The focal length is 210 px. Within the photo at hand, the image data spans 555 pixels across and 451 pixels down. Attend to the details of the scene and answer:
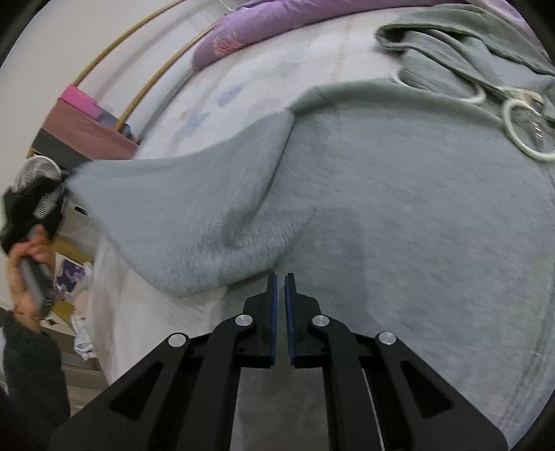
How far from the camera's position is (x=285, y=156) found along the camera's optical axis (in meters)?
0.20

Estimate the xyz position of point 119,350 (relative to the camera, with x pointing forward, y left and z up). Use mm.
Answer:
(232, 254, -201)

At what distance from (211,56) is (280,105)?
52.3cm

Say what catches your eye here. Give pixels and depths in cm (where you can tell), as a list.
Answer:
- purple quilt [264, 24]
- pale sheet [243, 69]: 39.2 cm
- pink-topped box [83, 128]
- fan [38, 180]
- large grey hoodie [399, 215]: 13.5 cm

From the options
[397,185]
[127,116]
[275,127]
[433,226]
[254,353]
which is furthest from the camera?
[127,116]

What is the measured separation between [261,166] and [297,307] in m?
0.13

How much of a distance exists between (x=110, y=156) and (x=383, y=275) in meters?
1.27

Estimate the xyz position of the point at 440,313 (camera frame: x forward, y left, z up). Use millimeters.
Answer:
(91, -97, -52)

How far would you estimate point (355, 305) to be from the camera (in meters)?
0.12

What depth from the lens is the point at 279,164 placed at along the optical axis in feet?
0.64

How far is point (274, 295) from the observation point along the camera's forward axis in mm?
106

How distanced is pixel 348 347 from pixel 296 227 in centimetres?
10.6

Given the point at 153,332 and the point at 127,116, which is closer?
the point at 153,332

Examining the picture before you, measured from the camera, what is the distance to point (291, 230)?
16.0 cm

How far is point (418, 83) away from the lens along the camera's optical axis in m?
0.16

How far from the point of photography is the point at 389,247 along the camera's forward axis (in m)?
0.13

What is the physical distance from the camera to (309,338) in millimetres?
75

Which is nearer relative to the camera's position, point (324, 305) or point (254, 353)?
point (254, 353)
